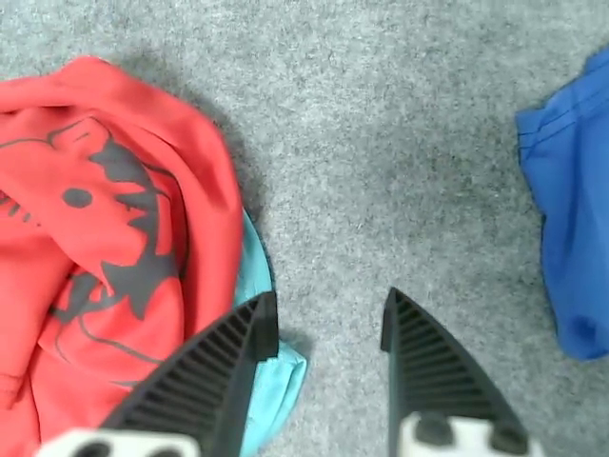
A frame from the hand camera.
[INFO] distance the teal shirt at <284, 376> to the spot at pixel <31, 138> (centimetres): 16.0
[INFO] farther item, the red shirt at <106, 219> vs the teal shirt at <284, 376>: teal shirt
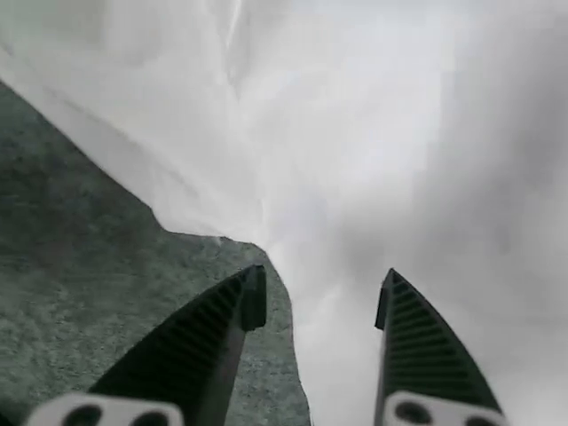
[INFO] distance the white shirt at <372, 132> to the spot at pixel <435, 366> (centimetres): 10.3
[INFO] farther item, the spot at pixel <141, 351> vs the white shirt at <372, 132>: white shirt at <372, 132>
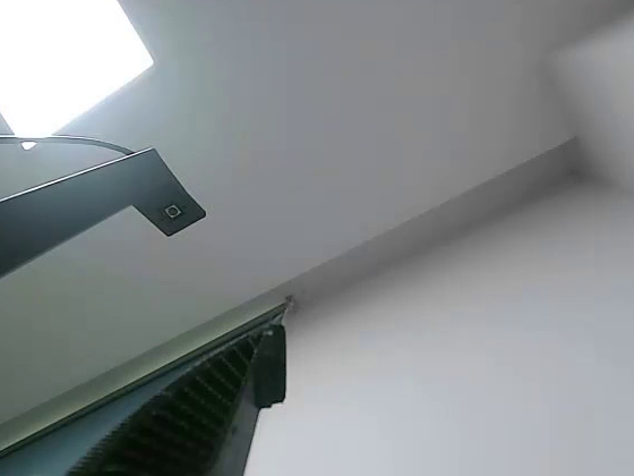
[INFO] distance the ceiling light at <44, 41> to the spot at pixel <352, 178> (centimetres): 73.3
[INFO] farther item, the spot at pixel <332, 1> vs the spot at pixel <30, 400>: spot at pixel <30, 400>
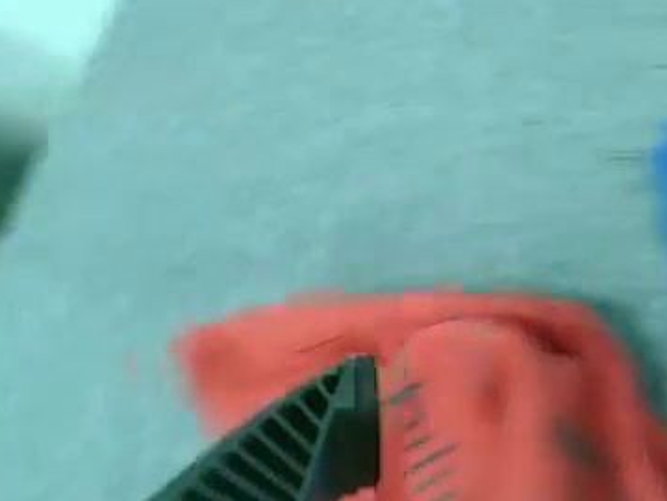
[INFO] distance the spot at pixel <477, 375> to the spot at pixel <184, 108> (centimetres): 25.9
[INFO] farther item, the spot at pixel <184, 108> vs the spot at pixel <91, 466>: spot at pixel <184, 108>
